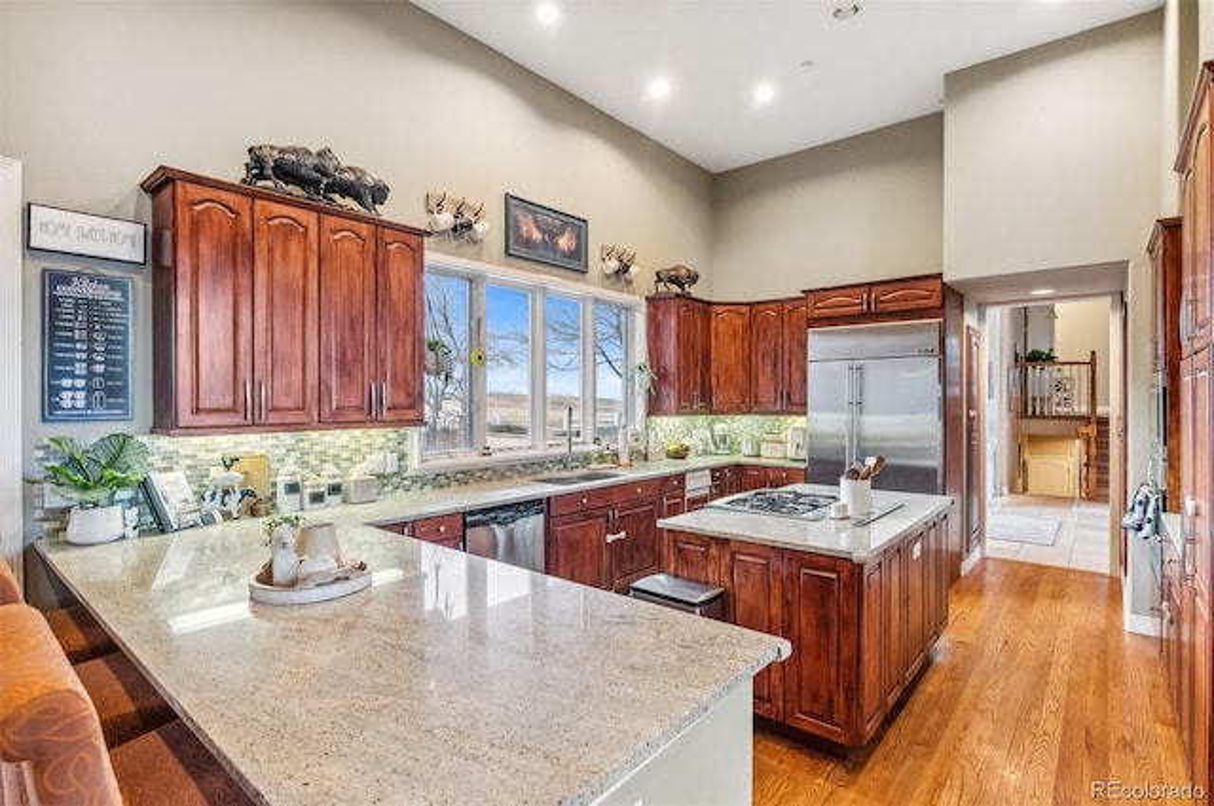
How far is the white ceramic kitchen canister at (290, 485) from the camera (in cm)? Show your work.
Endpoints: (288, 458), (288, 513)
True size ≈ 28.1 cm
Size in pixels = 513 - 458 = 55 px
Focal length ≈ 610 px
Distance = focal length * true size / size in pixels = 610 * 28.1 / 55 = 311.7 cm
